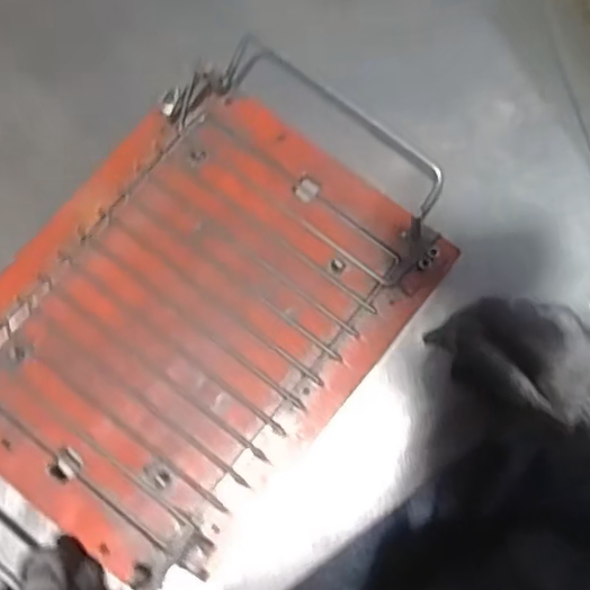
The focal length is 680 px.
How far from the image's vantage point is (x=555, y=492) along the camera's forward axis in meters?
0.550

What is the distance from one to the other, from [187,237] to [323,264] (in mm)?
96

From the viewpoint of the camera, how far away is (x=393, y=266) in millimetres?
465

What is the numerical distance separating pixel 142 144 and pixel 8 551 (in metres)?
0.285

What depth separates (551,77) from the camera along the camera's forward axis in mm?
486

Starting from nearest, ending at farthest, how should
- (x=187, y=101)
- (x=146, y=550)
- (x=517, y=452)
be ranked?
(x=146, y=550) → (x=187, y=101) → (x=517, y=452)

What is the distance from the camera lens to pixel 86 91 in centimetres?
53.9

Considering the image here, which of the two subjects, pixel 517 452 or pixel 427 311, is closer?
pixel 427 311

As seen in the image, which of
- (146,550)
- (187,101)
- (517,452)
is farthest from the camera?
(517,452)

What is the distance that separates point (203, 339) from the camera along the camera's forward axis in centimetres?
47.3

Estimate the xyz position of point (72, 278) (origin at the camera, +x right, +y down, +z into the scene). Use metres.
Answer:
(-0.150, -0.012, 0.497)

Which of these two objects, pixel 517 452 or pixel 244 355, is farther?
pixel 517 452

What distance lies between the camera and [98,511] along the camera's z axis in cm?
45.6

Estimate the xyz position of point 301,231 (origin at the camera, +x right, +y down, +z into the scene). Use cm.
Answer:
(0.6, -4.5, 48.2)

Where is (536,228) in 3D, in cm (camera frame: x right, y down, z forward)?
(17.6, -4.9, 47.2)

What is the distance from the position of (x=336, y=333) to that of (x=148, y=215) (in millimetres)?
157

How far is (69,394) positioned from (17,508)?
0.080 m

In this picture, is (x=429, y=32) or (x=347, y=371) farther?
(x=429, y=32)

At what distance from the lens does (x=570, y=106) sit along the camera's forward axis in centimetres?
48.2

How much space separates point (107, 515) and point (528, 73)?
42.6 cm

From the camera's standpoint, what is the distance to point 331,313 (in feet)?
1.531

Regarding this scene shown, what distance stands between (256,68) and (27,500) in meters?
0.338

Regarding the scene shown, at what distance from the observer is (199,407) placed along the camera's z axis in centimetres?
46.3
